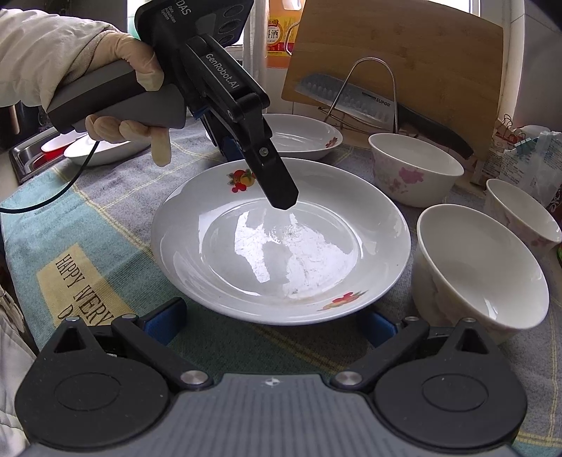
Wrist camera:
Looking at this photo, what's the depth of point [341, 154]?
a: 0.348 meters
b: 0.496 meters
a
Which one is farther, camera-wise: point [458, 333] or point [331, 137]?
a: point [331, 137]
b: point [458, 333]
a
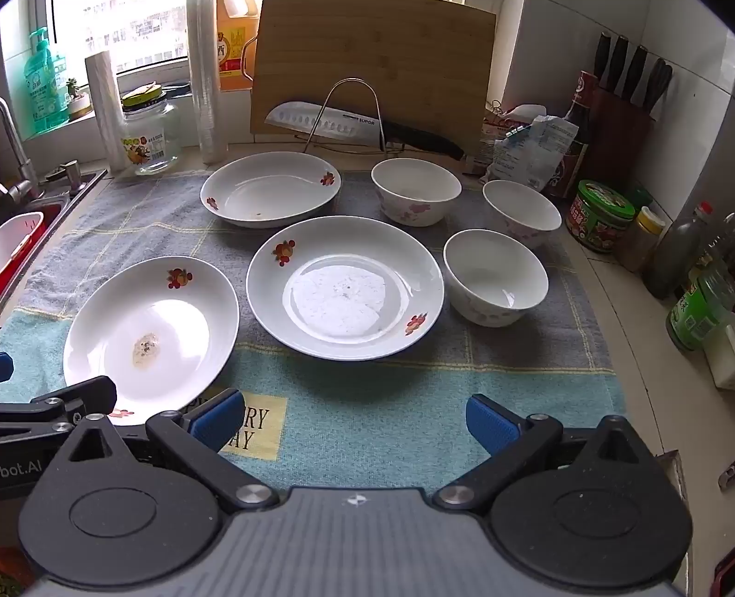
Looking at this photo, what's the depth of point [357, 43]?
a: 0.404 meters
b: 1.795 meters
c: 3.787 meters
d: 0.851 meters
a
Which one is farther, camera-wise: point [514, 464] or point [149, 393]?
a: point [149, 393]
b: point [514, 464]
a
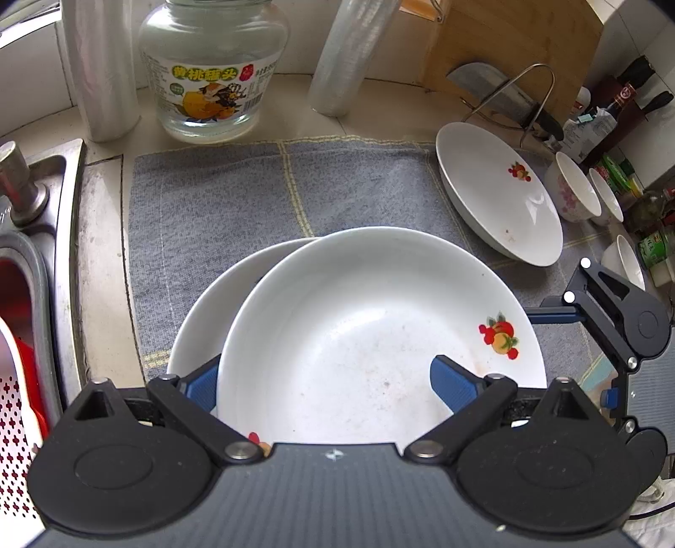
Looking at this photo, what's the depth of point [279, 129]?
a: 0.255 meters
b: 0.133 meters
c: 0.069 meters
a
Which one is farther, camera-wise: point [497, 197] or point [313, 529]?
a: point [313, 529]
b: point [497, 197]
b
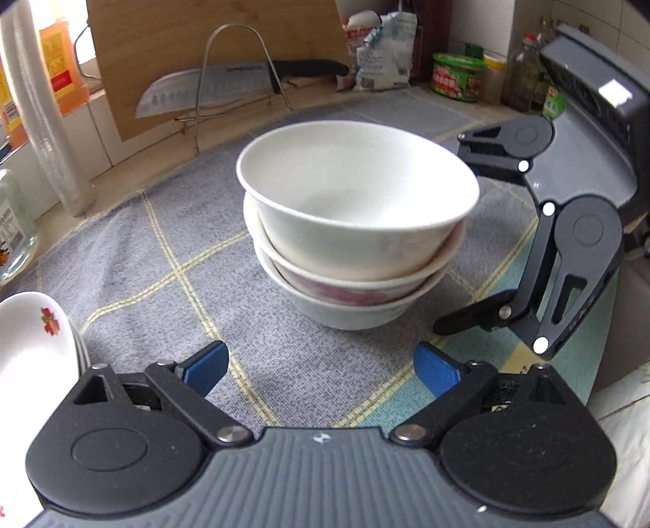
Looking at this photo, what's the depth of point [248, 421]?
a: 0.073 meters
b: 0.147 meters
b
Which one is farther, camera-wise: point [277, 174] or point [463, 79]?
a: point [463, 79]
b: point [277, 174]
a
